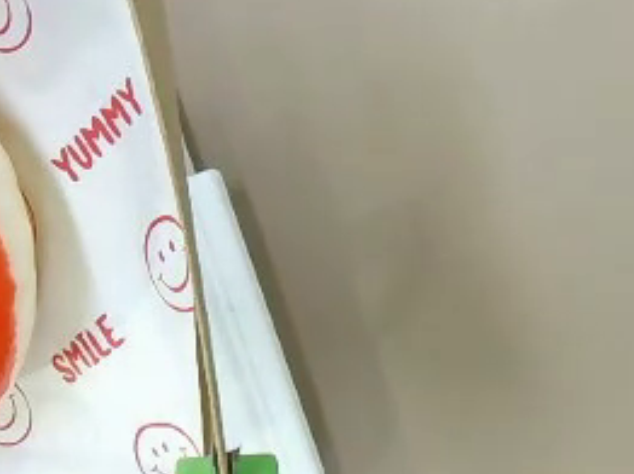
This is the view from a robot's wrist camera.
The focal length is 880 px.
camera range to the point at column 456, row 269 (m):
0.362
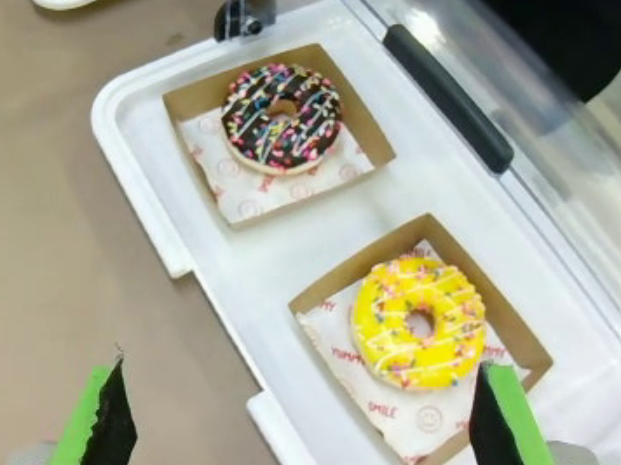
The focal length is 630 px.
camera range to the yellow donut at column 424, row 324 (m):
0.425
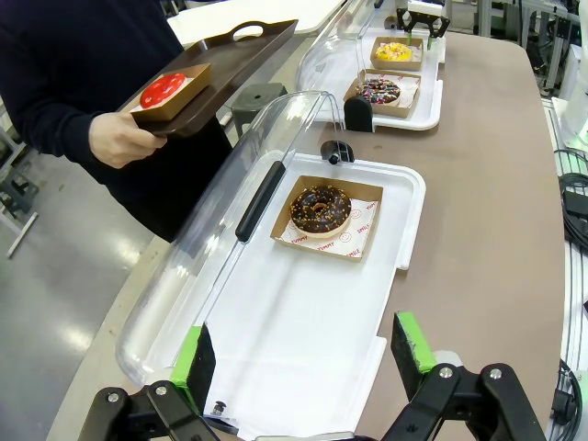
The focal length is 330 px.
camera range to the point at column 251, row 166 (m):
0.375
